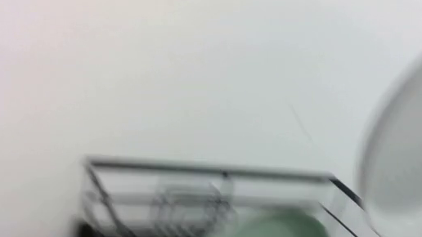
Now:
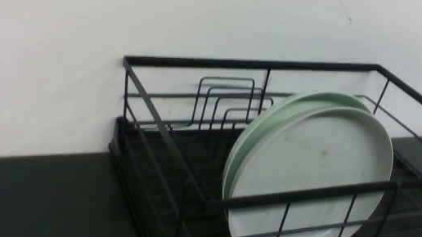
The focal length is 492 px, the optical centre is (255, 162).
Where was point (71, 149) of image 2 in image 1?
out of view
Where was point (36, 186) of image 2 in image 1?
out of view
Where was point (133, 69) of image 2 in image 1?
[97, 172]
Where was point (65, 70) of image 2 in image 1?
[30, 172]
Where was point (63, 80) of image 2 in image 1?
[26, 182]
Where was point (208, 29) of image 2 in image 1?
[175, 139]
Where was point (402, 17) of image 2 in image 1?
[356, 138]
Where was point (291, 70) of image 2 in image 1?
[252, 180]
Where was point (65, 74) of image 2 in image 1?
[29, 176]
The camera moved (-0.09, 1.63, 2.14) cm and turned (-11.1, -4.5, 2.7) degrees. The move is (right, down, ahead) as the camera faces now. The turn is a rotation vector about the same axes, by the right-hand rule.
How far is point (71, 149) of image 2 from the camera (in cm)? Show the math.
In image 1: out of view, so can't triangulate
Depth by eye ≈ 66.4 cm
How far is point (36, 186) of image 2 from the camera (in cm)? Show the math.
In image 1: out of view, so can't triangulate
Depth by eye ≈ 58.3 cm
